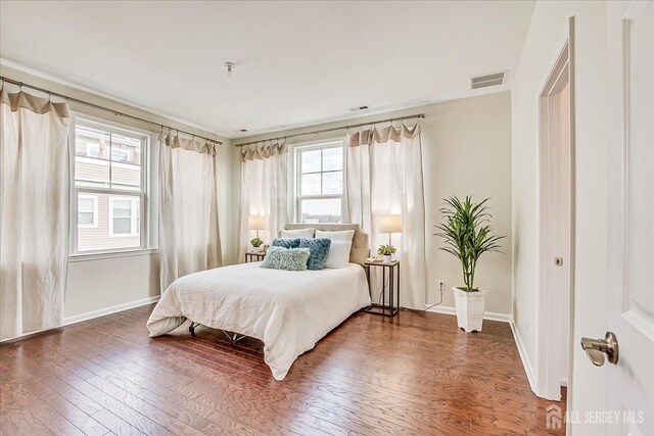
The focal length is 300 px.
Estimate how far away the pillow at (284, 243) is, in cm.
390.8
